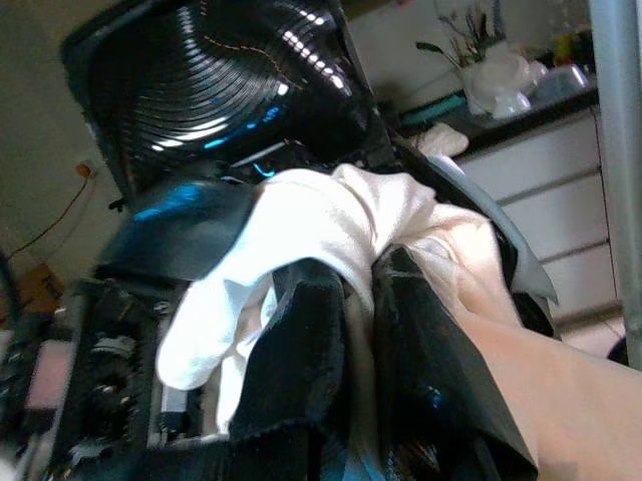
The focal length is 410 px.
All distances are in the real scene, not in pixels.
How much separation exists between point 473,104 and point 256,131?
0.618 meters

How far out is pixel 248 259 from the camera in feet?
0.311

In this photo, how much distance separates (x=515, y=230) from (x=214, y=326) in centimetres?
37.0

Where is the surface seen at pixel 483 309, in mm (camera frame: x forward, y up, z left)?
(118, -22, -49)

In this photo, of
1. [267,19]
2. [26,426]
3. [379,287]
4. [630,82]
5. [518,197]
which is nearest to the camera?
[379,287]

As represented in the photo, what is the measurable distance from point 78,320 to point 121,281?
1.5 centimetres

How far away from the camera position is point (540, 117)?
86.4 cm

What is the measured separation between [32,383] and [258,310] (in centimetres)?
6.2

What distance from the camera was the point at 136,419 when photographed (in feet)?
0.366

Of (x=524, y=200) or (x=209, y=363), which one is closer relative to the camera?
(x=209, y=363)

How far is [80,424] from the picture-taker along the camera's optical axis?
10.7 centimetres

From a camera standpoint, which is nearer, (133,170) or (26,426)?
(26,426)

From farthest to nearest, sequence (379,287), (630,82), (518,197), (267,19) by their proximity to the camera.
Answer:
(518,197) > (267,19) > (630,82) > (379,287)

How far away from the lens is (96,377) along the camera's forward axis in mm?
113

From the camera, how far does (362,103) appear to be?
65.3cm

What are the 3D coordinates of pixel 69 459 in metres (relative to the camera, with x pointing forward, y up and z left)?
(0.105, -0.059, 0.065)

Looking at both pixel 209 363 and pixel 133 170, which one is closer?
pixel 209 363

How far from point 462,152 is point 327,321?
985mm

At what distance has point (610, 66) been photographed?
0.854 ft

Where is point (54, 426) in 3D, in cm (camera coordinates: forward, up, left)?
(10.3, -4.9, 6.8)

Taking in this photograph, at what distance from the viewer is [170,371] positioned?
11.9 centimetres

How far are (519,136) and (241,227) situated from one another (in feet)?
3.029

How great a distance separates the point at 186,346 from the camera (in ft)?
0.384
